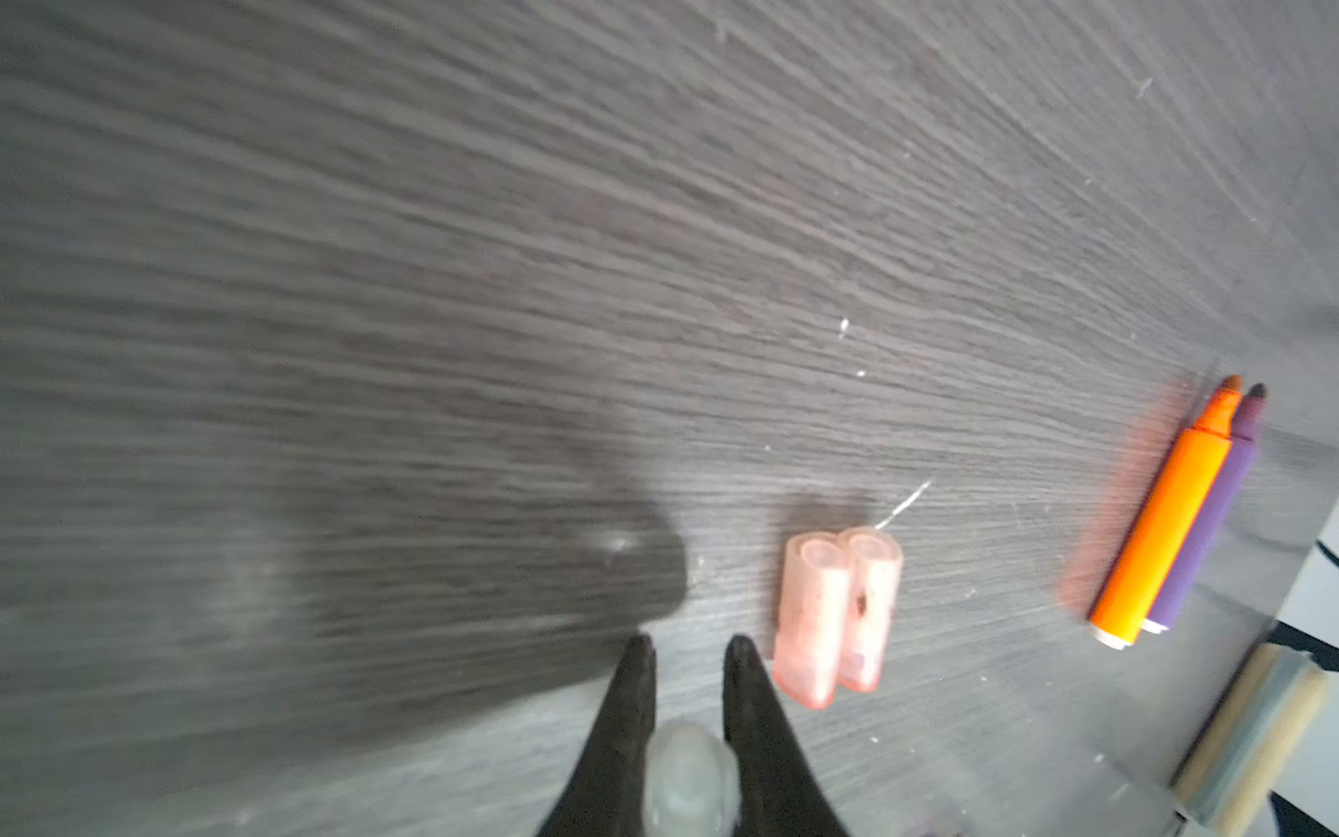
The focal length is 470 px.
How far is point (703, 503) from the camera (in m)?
0.097
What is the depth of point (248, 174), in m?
0.053
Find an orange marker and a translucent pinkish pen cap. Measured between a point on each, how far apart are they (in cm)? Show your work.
Orange marker: pixel (1201, 448), depth ≈ 20.2 cm
Translucent pinkish pen cap: pixel (816, 577), depth ≈ 10.3 cm
Gap in the image plane ≈ 19.4 cm
Depth gap = 20.2 - 10.3 = 9.9 cm
Total distance = √(gap in the image plane² + depth gap²) = √(19.4² + 9.9²) = 21.8 cm
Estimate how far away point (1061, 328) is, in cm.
14.0
